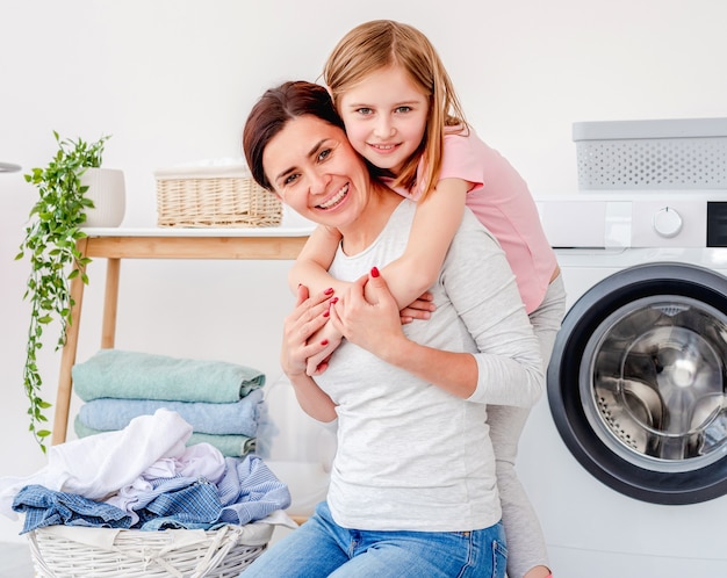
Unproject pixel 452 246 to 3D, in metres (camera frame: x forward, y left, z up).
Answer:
(1.12, -0.11, 0.05)

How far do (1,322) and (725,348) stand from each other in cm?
216

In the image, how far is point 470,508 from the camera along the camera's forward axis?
106cm

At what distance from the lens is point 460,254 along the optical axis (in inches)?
43.8

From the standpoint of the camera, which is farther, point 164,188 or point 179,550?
point 164,188

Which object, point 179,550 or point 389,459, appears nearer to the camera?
point 389,459

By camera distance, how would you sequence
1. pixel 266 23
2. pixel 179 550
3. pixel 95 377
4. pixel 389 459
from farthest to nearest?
pixel 266 23 > pixel 95 377 > pixel 179 550 > pixel 389 459

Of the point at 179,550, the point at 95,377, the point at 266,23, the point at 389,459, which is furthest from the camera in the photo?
the point at 266,23

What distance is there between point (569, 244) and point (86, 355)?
1650mm

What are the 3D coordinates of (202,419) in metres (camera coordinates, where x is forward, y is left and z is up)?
(1.94, 0.35, -0.29)

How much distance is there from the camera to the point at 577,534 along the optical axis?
1727mm

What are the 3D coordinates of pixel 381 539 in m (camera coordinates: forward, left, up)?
(1.07, -0.02, -0.30)

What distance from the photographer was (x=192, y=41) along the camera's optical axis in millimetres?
2611

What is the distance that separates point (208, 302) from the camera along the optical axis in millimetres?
2621

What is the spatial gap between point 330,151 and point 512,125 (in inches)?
52.6

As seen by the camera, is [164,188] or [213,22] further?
[213,22]

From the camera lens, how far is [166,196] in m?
2.13

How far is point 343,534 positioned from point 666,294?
2.84 ft

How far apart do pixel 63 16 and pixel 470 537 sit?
89.7 inches

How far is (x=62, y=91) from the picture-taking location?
8.96ft

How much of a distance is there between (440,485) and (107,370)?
1205 mm

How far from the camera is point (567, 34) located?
2344mm

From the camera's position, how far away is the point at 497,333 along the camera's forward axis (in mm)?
1099
